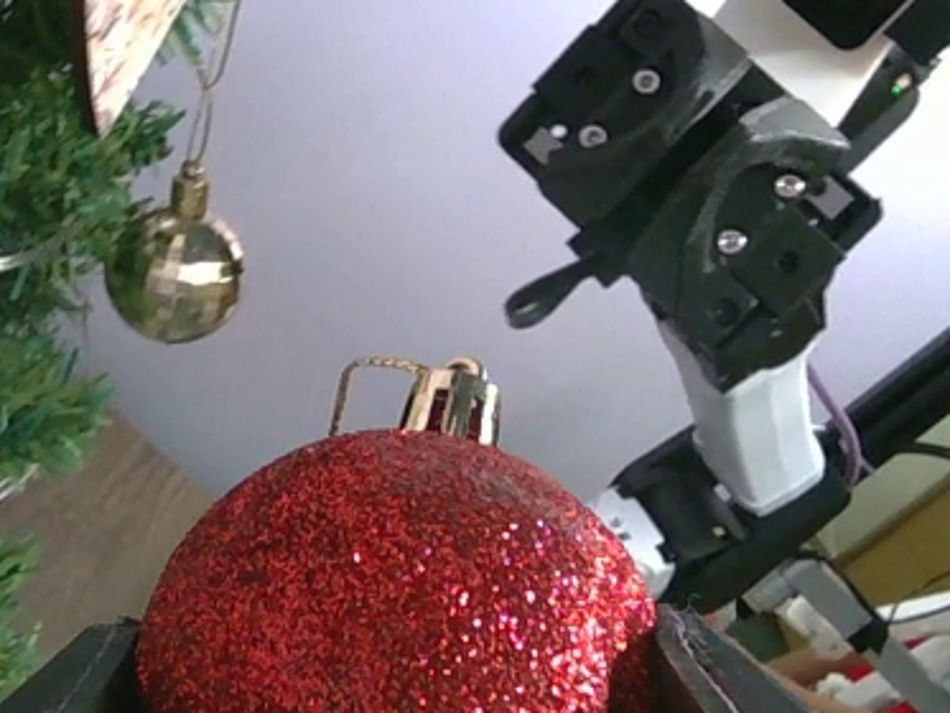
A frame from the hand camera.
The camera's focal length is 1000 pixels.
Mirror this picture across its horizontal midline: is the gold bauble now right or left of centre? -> left
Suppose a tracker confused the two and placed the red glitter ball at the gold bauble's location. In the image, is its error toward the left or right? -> left
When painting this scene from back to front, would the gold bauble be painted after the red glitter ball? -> no
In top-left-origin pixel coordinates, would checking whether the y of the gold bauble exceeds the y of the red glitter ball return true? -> no
